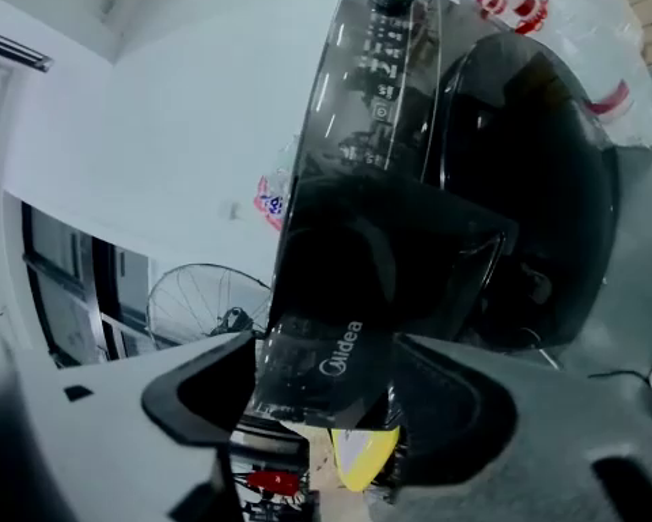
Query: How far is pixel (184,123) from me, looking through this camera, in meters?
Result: 0.807 meters
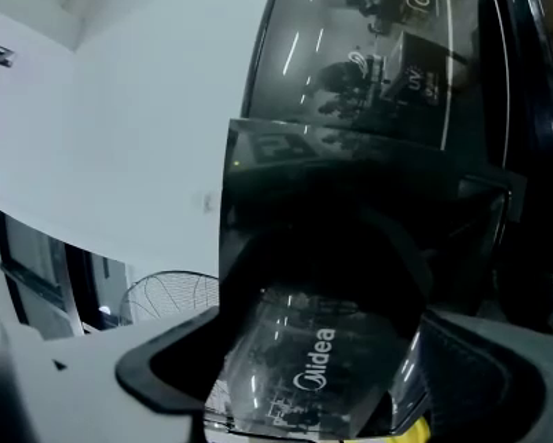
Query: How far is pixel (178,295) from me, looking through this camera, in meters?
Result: 0.933 meters
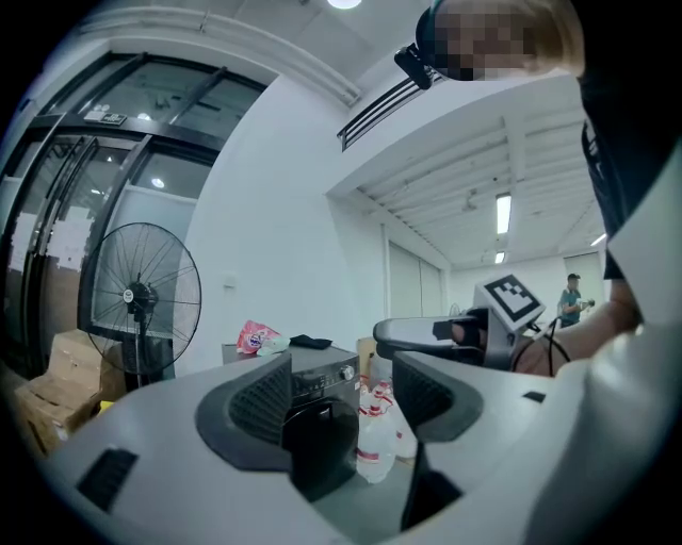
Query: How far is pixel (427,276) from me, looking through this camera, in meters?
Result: 4.068 meters
